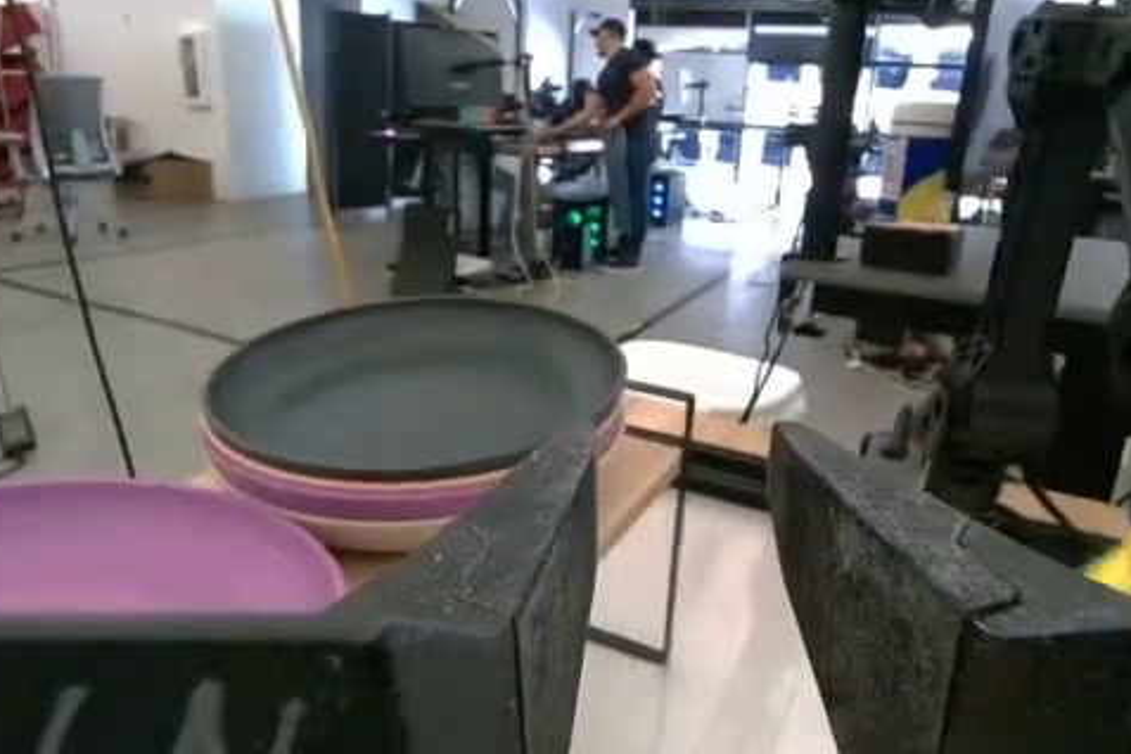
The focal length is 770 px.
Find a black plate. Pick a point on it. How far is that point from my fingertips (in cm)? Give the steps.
Where the fingertips would meet: at (687, 468), depth ≈ 11.0 cm
Black plate: at (423, 387), depth ≈ 39.9 cm
Forward = object depth - fingertip depth = 39.9 - 11.0 = 28.9 cm
Right of the fingertips ≈ -11.0 cm
Down from the fingertips ≈ 0.9 cm
Distance = √(forward² + right² + down²) = √(28.9² + (-11.0)² + 0.9²) = 30.9 cm
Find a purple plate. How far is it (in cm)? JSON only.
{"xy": [69, 548], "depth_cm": 27.2}
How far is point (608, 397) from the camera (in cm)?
35.7
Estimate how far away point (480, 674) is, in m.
0.052
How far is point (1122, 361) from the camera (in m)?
0.374
